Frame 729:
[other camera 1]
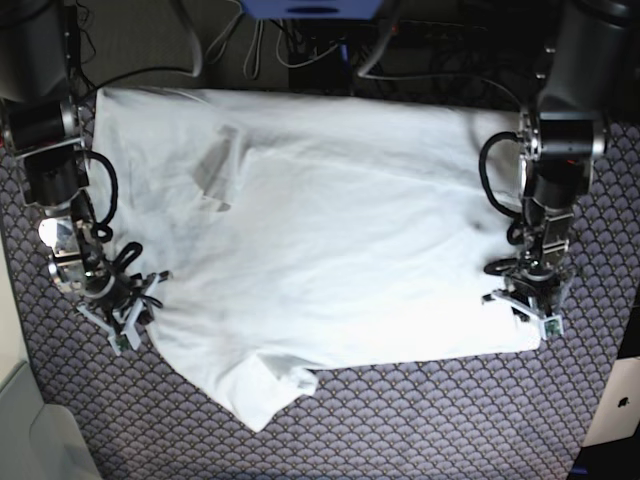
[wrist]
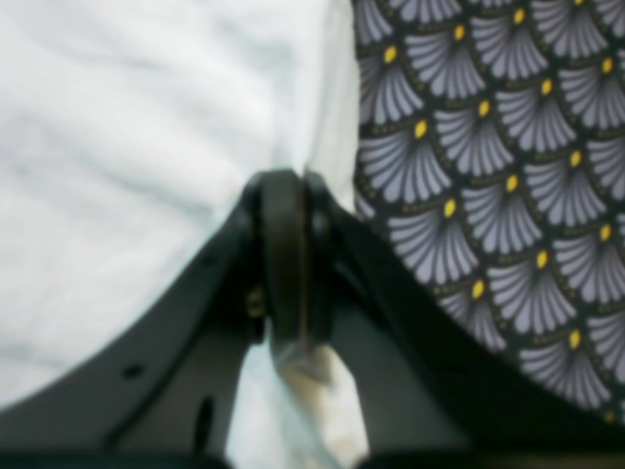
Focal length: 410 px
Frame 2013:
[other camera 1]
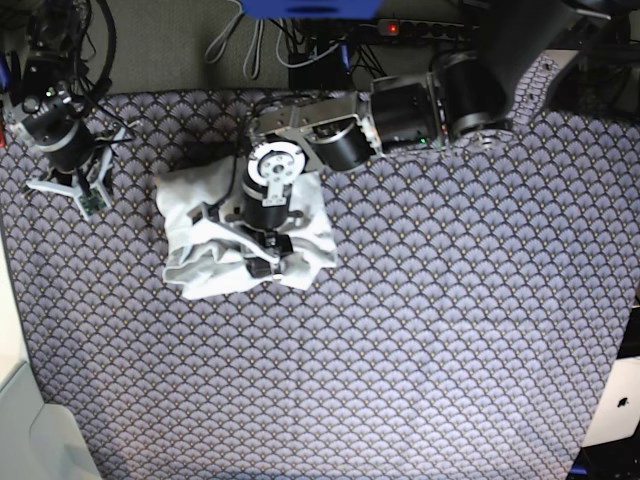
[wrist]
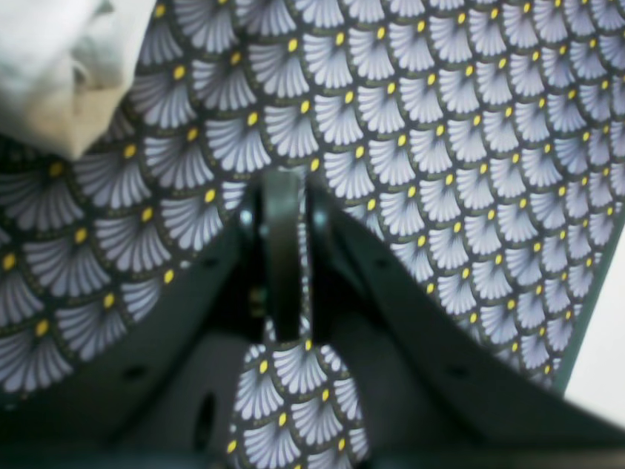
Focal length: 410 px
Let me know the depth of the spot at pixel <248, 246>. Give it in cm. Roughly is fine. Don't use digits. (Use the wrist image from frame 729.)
Nine centimetres
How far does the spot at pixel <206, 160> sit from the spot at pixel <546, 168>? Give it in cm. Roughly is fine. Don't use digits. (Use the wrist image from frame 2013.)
Twenty-one centimetres
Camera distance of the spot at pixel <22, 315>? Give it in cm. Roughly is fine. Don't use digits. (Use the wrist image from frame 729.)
Eleven centimetres
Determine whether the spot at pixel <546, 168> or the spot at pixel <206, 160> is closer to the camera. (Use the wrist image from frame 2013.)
The spot at pixel <206, 160>
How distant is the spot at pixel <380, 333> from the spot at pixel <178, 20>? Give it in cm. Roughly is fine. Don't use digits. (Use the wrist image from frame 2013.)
Sixteen centimetres
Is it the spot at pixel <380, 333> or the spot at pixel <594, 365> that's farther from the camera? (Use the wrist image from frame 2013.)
The spot at pixel <594, 365>
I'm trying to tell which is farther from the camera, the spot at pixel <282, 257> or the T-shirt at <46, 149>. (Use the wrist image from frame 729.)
The T-shirt at <46, 149>
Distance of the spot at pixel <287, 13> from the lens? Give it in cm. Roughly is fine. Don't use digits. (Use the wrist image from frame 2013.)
Nineteen centimetres
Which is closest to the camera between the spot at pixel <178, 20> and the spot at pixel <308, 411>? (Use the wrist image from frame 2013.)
The spot at pixel <178, 20>
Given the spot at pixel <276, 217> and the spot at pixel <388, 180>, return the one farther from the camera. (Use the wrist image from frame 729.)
The spot at pixel <388, 180>
